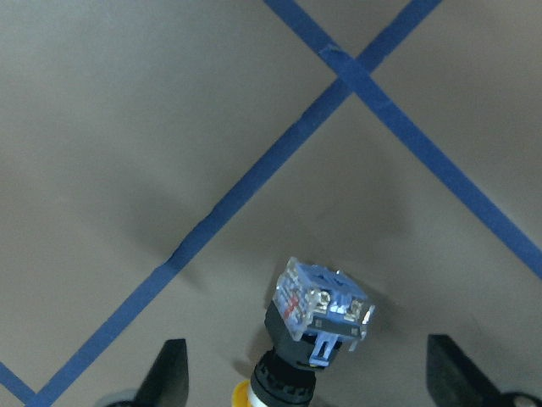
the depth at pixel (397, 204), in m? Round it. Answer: 0.19 metres
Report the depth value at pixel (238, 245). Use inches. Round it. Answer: 8 inches
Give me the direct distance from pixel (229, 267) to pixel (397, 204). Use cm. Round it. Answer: 9 centimetres
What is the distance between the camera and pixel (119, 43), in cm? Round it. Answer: 19 centimetres
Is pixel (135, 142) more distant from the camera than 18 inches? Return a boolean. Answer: false
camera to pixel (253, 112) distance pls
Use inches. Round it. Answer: 7 inches
